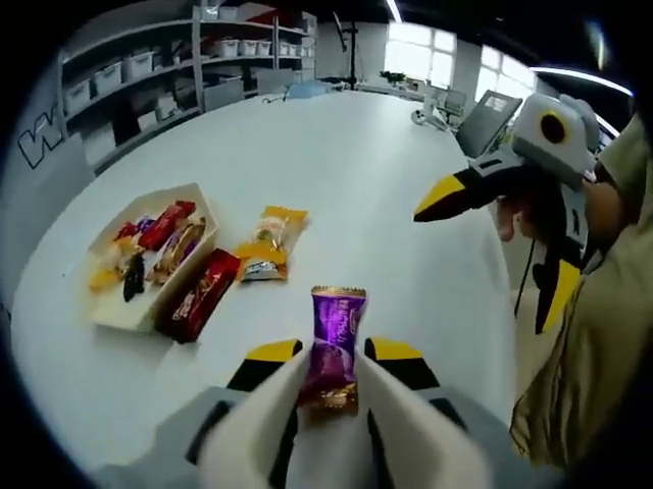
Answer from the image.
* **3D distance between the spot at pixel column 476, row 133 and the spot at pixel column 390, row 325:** 37.1 in
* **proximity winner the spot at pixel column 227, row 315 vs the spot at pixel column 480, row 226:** the spot at pixel column 227, row 315
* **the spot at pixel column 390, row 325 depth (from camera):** 5.7 in
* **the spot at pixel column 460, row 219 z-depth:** 9.3 in
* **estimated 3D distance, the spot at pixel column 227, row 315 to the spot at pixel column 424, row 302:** 6.1 in
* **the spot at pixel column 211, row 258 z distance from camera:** 6.6 in
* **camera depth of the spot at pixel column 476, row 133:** 26.3 in
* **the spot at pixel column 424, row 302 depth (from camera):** 6.2 in
